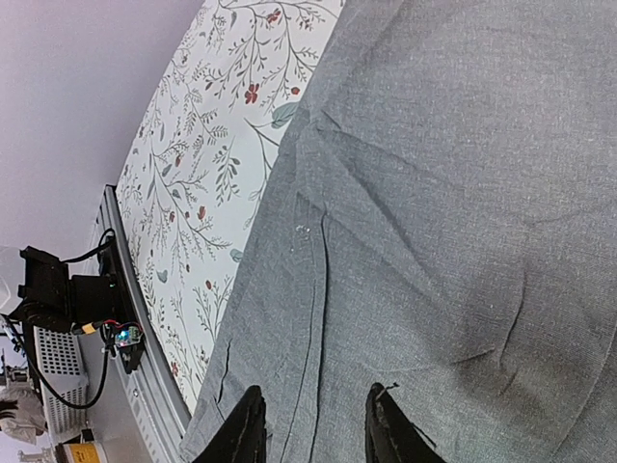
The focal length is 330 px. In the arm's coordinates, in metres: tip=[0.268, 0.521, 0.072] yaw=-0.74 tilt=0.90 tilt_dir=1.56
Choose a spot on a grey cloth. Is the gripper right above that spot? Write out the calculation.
Grey cloth: at (431, 253)
Where the gripper would land: (389, 366)
Gap right in the image ≈ 0.021 m
Gap up in the image ≈ 0.047 m
Image right, in the arm's axes = (cos(yaw), sin(yaw)) = (cos(-0.74), sin(-0.74)) = (0.738, -0.674)
Image up, in the arm's axes = (-sin(yaw), cos(yaw)) = (0.674, 0.738)
Move = gap right × image right + gap up × image up = 0.021 × (0.738, -0.674) + 0.047 × (0.674, 0.738) = (0.047, 0.021) m
Goal = tip + move = (0.268, 0.521) + (0.047, 0.021) = (0.315, 0.542) m
Distance to move = √(0.047² + 0.021²) = 0.051 m
Lined up (within 0.02 m)? 0.051 ≥ 0.02, so no
